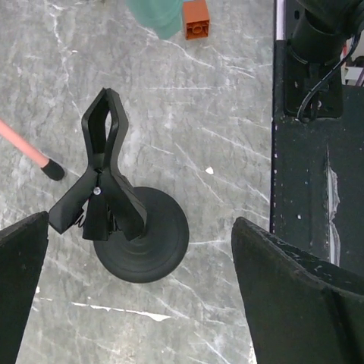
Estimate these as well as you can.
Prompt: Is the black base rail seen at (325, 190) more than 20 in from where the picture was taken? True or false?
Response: False.

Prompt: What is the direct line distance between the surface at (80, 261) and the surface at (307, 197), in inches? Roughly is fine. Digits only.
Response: 11

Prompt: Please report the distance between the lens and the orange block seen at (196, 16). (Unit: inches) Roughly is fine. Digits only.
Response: 17

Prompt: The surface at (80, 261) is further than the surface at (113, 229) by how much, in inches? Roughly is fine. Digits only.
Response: 8

